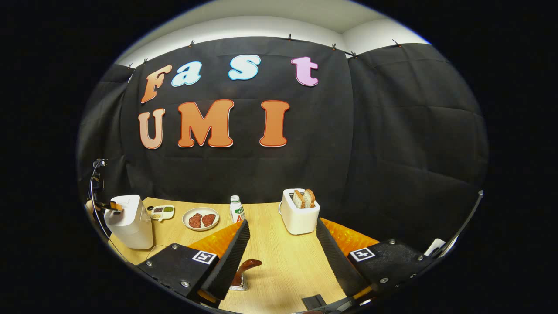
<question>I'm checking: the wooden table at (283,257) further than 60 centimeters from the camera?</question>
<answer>No</answer>
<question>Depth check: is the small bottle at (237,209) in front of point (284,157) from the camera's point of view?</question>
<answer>Yes</answer>
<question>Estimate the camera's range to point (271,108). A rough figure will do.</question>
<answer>About 77 centimeters from the camera.</answer>
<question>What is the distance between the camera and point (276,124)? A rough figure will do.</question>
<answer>Somewhere near 80 centimeters.</answer>
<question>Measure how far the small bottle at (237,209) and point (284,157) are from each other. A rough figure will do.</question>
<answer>I'd say 47 centimeters.</answer>
